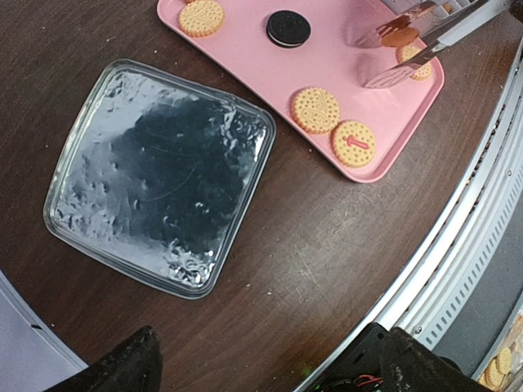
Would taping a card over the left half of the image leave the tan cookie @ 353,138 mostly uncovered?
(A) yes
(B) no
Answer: A
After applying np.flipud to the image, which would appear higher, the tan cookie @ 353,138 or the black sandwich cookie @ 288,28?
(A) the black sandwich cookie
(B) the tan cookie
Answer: B
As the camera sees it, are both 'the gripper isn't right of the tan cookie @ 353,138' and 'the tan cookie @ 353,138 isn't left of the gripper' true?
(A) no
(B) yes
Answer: B
